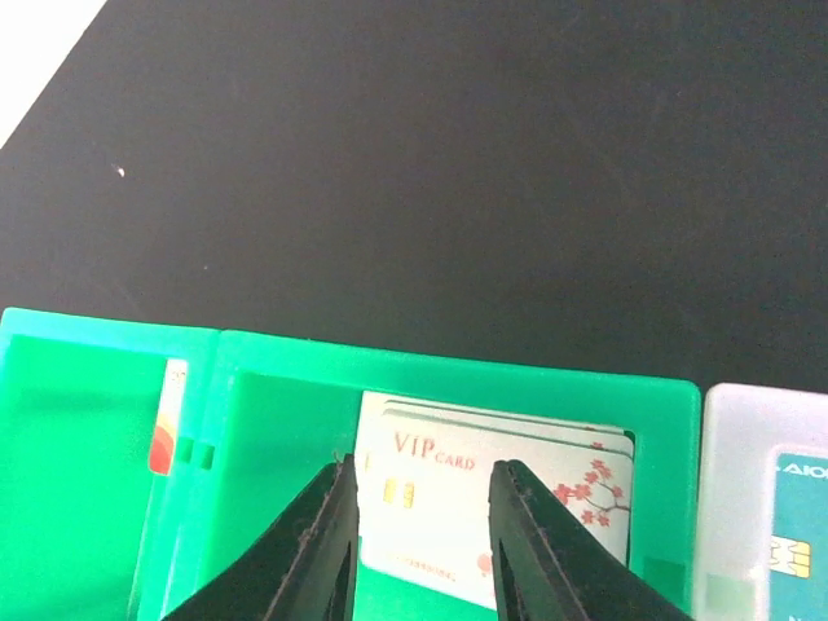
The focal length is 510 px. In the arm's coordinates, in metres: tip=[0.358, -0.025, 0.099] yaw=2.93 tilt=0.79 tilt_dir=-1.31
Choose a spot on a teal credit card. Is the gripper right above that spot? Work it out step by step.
Teal credit card: at (800, 505)
Where the gripper would land: (530, 462)
Offset right in the image: about 0.061 m
Offset up in the image: about -0.001 m
Image right, in the arm's axes = (cos(yaw), sin(yaw)) = (cos(2.93), sin(2.93)) = (-0.978, 0.210)
Image up, in the arm's axes = (-sin(yaw), cos(yaw)) = (-0.210, -0.978)
Move = offset right * image right + offset up * image up = 0.061 * (-0.978, 0.210) + (-0.001) * (-0.210, -0.978) = (-0.059, 0.014) m
Target = tip + move = (0.358, -0.025) + (-0.059, 0.014) = (0.299, -0.011) m
Distance to move = sqrt((-0.059)^2 + 0.014^2) = 0.061 m
Lined up (within 0.02 m)? 0.061 >= 0.02, so no
